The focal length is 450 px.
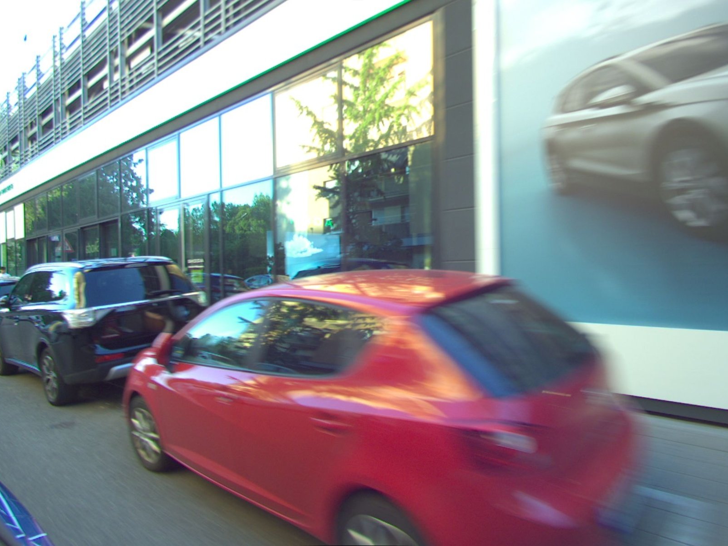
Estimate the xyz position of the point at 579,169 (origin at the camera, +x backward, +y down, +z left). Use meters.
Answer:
(-4.56, -1.01, -2.16)

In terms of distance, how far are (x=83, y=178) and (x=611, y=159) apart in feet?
50.2

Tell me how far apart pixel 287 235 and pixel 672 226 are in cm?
3632

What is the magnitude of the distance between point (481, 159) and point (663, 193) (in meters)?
1.81

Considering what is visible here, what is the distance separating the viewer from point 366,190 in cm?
2395

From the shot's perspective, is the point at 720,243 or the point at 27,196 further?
the point at 27,196

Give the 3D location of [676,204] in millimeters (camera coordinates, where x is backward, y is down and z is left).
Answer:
(-4016, -582, -2746)

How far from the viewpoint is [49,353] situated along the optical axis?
7.47 meters

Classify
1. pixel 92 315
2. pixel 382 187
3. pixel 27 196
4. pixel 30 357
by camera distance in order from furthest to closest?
pixel 382 187
pixel 27 196
pixel 30 357
pixel 92 315

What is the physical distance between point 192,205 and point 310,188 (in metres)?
26.1

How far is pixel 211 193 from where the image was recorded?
9335mm

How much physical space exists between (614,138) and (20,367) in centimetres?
888

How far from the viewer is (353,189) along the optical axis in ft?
74.0

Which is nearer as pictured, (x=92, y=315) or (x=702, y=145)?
(x=702, y=145)

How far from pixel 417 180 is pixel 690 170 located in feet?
67.1

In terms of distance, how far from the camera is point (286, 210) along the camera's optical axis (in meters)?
39.1

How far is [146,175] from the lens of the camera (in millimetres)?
11415

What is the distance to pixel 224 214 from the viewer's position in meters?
9.37

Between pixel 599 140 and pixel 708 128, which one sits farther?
pixel 599 140

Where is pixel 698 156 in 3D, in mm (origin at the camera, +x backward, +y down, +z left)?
(-3879, -967, -2842)

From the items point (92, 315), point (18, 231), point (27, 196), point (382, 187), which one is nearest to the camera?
point (92, 315)

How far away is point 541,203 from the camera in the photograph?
4785 millimetres

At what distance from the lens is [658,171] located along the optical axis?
4.11 metres
